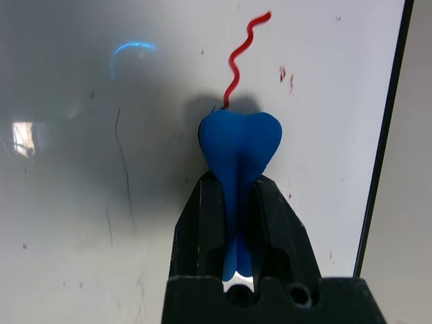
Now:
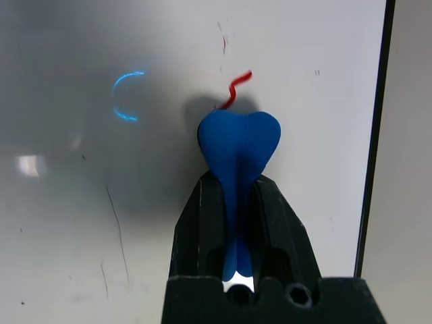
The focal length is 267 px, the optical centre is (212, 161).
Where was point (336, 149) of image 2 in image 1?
[353, 85]
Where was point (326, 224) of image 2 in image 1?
[338, 167]
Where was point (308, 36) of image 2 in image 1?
out of view
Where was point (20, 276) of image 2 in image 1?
[13, 208]
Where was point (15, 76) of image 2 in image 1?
out of view
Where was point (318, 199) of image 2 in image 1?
[331, 139]
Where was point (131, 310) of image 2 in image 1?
[131, 251]
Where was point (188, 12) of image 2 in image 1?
out of view
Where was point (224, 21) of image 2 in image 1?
out of view
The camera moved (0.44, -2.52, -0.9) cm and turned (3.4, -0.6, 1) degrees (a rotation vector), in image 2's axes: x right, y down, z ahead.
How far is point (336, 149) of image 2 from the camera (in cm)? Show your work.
Match in image 1: (353, 85)
Lens distortion: small
Without the rotation = (353, 85) rotated by (-3.4, 0.6, -1) degrees = (353, 99)
Shift in y = 99 - 149 = -50 px
Pixels from centre = 99 - 161 = -62 px
Depth = (focal length * move down - pixels from centre * move ahead) / shift = (267 * (-2.52) - (-62) * (-0.9)) / (-50) = (-672.84 - 55.8) / (-50) = -728.64 / (-50) = 14.6 cm
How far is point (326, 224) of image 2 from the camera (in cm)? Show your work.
Match in image 1: (338, 167)
Lens distortion: small
Without the rotation = (338, 167) rotated by (-3.4, 0.6, -1) degrees = (342, 181)
Shift in y = 181 - 224 = -43 px
Pixels from centre = 181 - 161 = 20 px
Depth = (focal length * move down - pixels from centre * move ahead) / shift = (267 * (-2.52) - 20 * (-0.9)) / (-43) = (-672.84 - (-18)) / (-43) = -654.84 / (-43) = 15.2 cm
